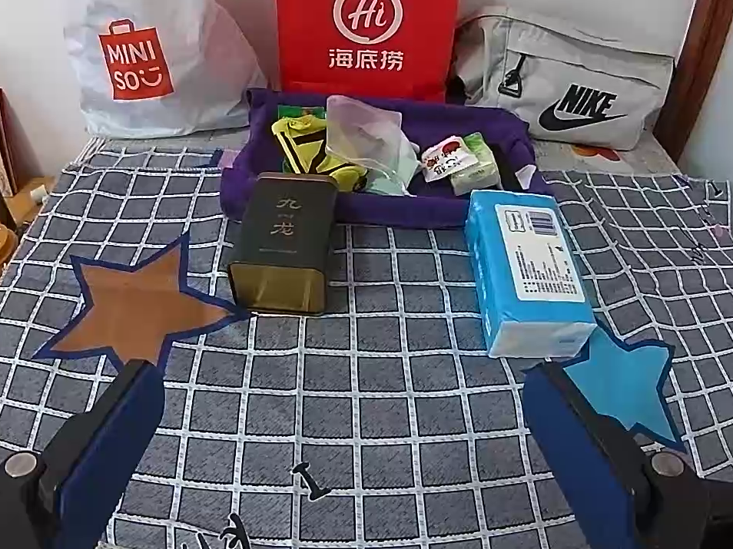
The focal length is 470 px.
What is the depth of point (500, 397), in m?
0.35
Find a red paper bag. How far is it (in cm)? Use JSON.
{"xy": [367, 8], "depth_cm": 53.5}
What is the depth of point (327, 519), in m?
0.28
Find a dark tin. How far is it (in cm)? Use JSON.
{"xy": [284, 239], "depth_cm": 38.3}
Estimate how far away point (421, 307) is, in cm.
41.6
